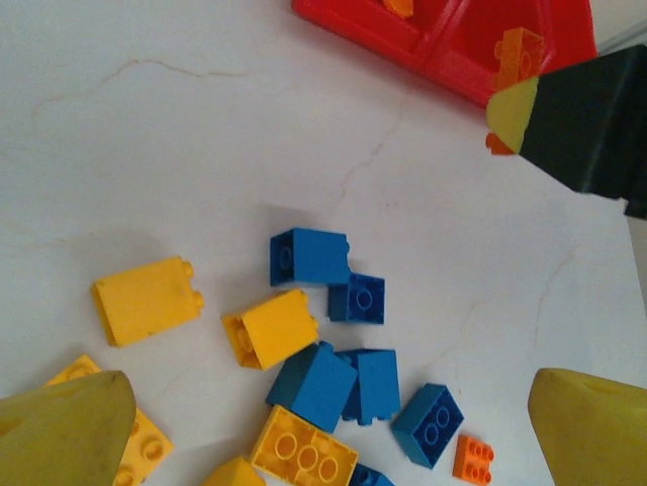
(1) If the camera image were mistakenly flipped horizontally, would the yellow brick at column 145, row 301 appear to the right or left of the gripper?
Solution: right
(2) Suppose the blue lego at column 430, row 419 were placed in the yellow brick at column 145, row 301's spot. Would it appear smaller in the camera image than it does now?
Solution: no
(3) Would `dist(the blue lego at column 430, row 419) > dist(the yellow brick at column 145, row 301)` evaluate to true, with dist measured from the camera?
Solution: yes
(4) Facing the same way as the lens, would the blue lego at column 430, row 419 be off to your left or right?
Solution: right
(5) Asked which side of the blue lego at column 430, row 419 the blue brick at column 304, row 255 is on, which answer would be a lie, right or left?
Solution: right
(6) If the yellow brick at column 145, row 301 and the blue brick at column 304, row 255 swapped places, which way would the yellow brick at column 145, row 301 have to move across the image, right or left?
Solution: right
